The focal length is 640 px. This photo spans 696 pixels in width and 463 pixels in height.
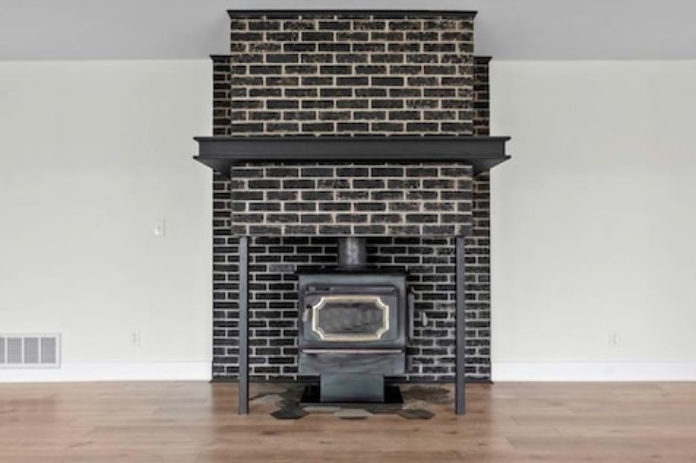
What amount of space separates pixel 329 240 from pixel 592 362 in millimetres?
2130

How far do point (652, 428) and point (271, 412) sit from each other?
2150mm

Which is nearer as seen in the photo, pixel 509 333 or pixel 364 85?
pixel 364 85

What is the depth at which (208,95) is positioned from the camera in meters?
4.74

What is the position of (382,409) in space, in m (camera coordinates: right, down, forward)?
(0.21, 1.06, 3.83)

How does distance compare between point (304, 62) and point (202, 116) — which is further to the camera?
point (202, 116)

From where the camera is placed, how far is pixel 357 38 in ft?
12.7

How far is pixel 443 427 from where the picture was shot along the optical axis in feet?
11.6

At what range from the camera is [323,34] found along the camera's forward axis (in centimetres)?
386

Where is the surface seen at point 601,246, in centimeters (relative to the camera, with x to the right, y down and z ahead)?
(189, 11, 473)

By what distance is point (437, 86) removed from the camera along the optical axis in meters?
3.85

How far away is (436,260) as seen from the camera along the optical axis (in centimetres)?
462

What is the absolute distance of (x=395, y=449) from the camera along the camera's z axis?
3.16 meters

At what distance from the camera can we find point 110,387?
447 cm

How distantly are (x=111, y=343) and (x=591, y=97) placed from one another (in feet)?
13.1

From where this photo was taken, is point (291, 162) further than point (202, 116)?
No

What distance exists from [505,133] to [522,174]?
1.10 feet

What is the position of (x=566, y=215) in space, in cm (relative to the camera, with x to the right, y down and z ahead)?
(163, -12, 473)

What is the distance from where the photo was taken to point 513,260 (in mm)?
4731

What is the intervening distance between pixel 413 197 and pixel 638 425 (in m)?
1.79

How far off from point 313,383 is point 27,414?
180 centimetres
